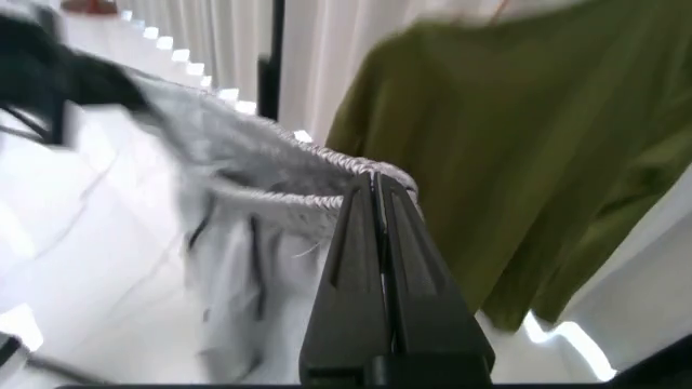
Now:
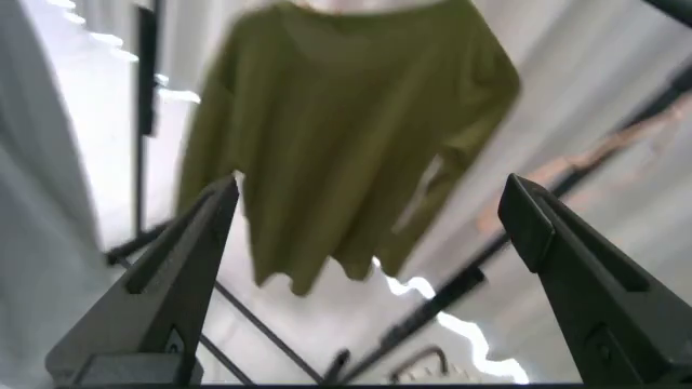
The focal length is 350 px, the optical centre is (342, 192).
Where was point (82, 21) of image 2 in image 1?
[212, 83]
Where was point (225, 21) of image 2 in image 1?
[331, 60]
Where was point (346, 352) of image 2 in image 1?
out of view
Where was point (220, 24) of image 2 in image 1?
[326, 64]
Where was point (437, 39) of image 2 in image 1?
[635, 25]
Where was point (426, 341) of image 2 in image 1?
out of view
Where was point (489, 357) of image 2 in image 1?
out of view
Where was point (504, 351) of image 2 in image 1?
out of view
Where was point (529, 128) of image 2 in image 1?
out of view
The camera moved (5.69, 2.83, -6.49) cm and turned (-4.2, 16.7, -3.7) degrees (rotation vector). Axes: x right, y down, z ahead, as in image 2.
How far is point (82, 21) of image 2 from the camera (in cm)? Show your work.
Match in image 1: (212, 83)
Lens distortion: small
Without the rotation = (212, 83) rotated by (4.2, -16.7, 3.7) degrees = (81, 18)
Parallax in y = 18 - 21 = -3 px, too small to triangulate
Depth ≈ 168.8 cm
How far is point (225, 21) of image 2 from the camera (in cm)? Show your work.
Match in image 1: (331, 60)
Lens distortion: small
Without the rotation = (331, 60) rotated by (4.2, -16.7, 3.7) degrees = (233, 18)
Parallax in x = 233 - 225 = 8 px, too small to triangulate
Depth ≈ 132.4 cm
